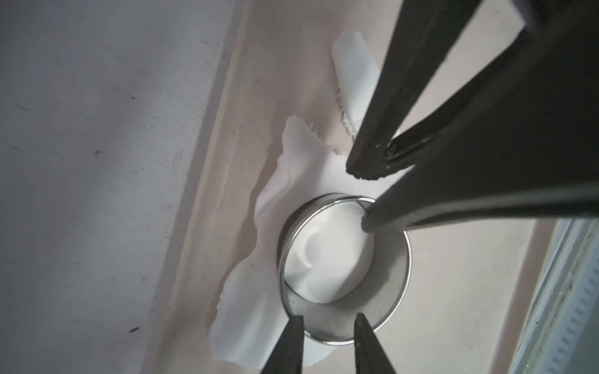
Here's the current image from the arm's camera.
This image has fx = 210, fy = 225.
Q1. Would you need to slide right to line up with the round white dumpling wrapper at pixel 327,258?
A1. yep

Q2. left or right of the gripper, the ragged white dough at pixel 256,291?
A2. left

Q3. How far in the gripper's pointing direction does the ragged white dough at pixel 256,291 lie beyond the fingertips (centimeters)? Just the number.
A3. 2.6

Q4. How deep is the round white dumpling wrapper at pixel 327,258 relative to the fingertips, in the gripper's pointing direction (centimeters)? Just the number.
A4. 3.7

